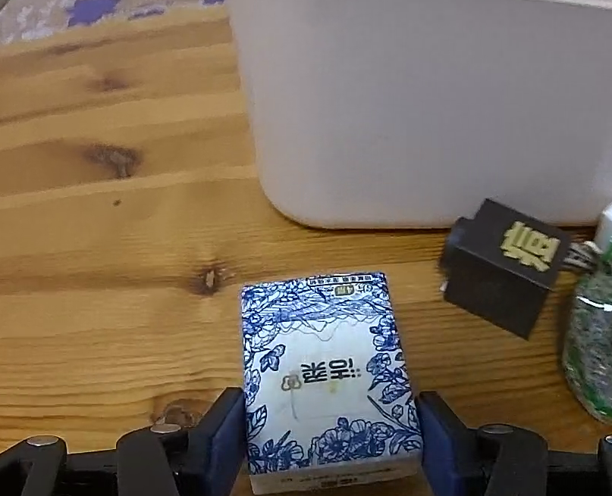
1. Give me the range from the camera to the wooden table at 32,242. In meters, please. Answer in JSON.
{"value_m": 0.254}
2. Of the surface at 508,385 and the blue-and-white flowered box at 327,379, which has the smaller depth? Answer in JSON.
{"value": "blue-and-white flowered box at 327,379"}
3. Now find how far the wooden table at 32,242 is from the blue-and-white flowered box at 327,379. In meters, please. Answer in JSON.
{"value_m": 0.182}
4. Would the surface at 391,244 be more than 0.1 metres from the camera in this shot? Answer in JSON.
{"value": true}
5. Find which of the surface at 566,423 and the surface at 186,260 lies farther from the camera. Answer in JSON.
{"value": "surface at 186,260"}
6. From where the camera stands, is the surface at 360,52 or the surface at 340,422 closer? Answer in JSON.
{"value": "surface at 340,422"}
